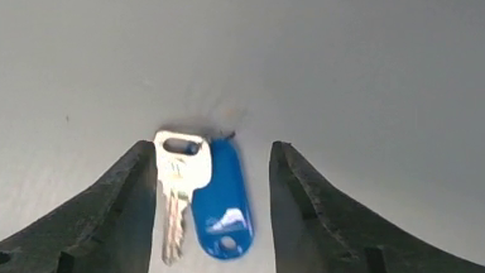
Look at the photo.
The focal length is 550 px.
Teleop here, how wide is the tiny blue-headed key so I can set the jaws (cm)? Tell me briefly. Something like 2.1 cm.
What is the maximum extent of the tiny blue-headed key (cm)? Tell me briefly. close to 4.3 cm
